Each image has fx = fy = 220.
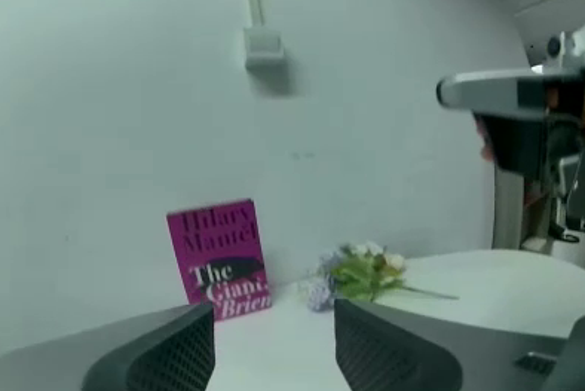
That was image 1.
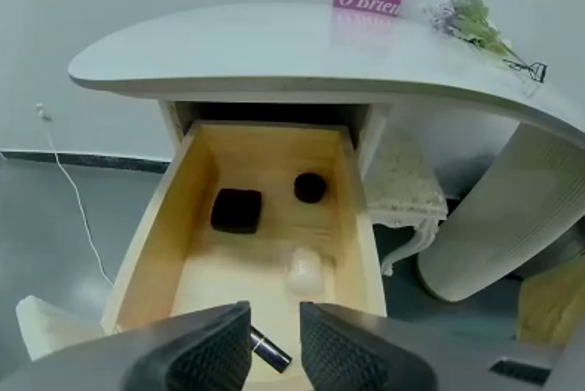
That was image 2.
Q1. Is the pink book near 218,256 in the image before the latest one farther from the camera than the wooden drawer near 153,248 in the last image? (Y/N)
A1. Y

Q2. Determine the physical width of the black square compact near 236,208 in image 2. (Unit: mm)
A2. roughly 69 mm

